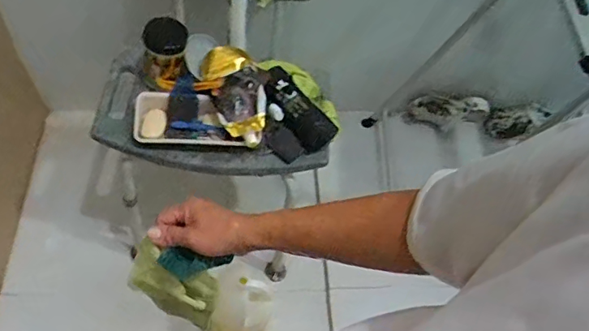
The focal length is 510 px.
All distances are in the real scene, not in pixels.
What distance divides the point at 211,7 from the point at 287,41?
0.239 metres

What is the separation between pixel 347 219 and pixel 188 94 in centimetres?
69.7

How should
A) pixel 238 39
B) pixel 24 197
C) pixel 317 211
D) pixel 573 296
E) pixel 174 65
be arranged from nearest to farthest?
pixel 573 296 → pixel 317 211 → pixel 174 65 → pixel 238 39 → pixel 24 197

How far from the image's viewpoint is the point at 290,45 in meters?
1.369

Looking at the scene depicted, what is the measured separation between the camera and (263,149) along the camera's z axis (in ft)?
3.525

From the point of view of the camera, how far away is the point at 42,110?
1476 millimetres

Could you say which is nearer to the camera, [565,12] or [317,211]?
[317,211]

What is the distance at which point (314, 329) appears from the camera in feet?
3.919

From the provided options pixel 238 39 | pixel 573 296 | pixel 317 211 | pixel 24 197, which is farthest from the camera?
pixel 24 197

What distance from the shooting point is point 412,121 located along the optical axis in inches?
64.91

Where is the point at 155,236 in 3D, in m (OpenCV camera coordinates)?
(-0.150, 0.077, 0.538)

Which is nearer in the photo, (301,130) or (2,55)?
(301,130)

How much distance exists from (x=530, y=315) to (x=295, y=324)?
1.002 m

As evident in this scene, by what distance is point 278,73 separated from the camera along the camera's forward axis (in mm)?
1112

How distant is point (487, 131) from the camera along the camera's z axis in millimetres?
1585

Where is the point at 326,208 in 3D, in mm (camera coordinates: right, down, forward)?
(31, 41, 491)

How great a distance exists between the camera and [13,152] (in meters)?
1.410

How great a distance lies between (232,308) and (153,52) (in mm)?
606

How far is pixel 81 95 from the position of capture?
1.496 metres

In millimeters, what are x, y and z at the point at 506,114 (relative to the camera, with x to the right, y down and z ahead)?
(634, -152, 1560)

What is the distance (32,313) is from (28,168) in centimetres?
44.3

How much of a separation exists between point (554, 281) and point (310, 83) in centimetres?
94.2

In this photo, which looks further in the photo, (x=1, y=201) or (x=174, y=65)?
(x=1, y=201)
